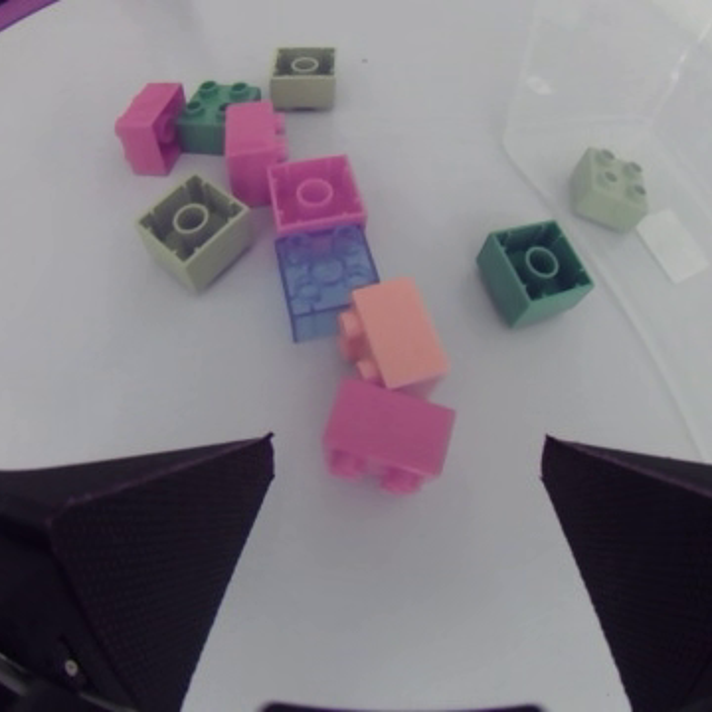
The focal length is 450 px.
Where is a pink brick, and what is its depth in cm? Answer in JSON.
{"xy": [388, 428], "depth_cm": 11.3}
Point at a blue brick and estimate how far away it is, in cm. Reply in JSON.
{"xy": [323, 258], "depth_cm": 14.5}
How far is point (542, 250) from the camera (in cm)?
16.0
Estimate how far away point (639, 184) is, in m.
0.191
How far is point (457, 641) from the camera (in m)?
0.118
